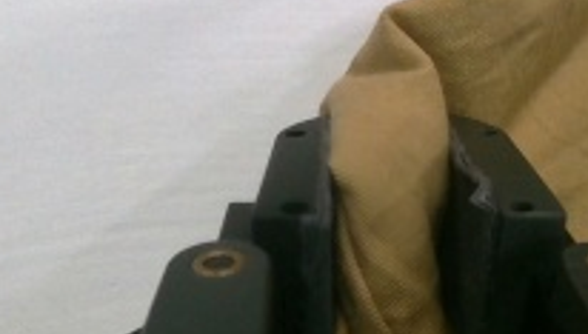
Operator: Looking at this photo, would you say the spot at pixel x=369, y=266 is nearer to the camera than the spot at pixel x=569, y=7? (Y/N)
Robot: Y
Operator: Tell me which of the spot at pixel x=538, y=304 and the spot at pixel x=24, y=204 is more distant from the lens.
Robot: spot at pixel x=24, y=204
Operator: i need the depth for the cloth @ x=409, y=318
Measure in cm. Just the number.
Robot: 8.5
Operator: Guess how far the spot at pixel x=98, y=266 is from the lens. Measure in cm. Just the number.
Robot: 10.4
